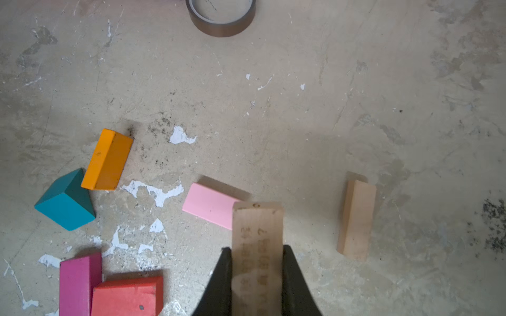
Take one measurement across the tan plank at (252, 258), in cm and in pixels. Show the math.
Actual span ≈ 2.2 cm
Edge pixels: (232, 258), (282, 259)
Span in the image = √((282 - 232)² + (259 - 258)²) = 50 px
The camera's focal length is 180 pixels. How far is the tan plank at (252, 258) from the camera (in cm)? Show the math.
Depth = focal length × actual span / span in the image = 180 × 2.2 / 50 = 7.9 cm
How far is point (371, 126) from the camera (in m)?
0.222
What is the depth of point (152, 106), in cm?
21.9
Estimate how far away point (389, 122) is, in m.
0.224
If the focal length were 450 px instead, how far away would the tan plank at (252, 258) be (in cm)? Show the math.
Depth = focal length × actual span / span in the image = 450 × 2.2 / 50 = 19.8 cm
